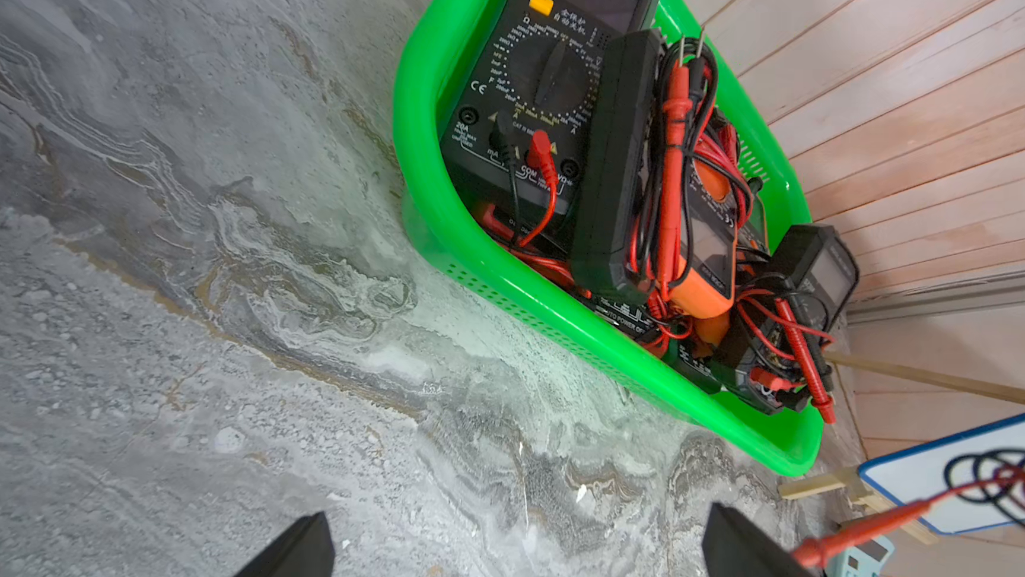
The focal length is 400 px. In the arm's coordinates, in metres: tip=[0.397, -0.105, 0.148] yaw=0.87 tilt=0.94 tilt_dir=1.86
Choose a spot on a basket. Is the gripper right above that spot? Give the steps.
Basket: pixel (423, 107)
Going straight down, the gripper lands at: (357, 471)
Gap right in the picture ~ -0.017 m, after correcting for the viewing angle (in raw pixels, the point is right of the landing spot)
Gap up in the picture ~ 0.126 m
Picture right, in the arm's axes = (cos(yaw), sin(yaw)) = (cos(0.87), sin(0.87)) = (0.645, 0.764)
Picture up, in the arm's axes = (-sin(yaw), cos(yaw)) = (-0.764, 0.645)
Move = gap right * picture right + gap up * picture up = -0.017 * (0.645, 0.764) + 0.126 * (-0.764, 0.645) = (-0.107, 0.068) m
Goal = tip + move = (0.397, -0.105) + (-0.107, 0.068) = (0.290, -0.037) m
Length of the move = sqrt((-0.107)**2 + 0.068**2) = 0.127 m
Lined up (within 0.02 m)? 0.127 >= 0.02, so no
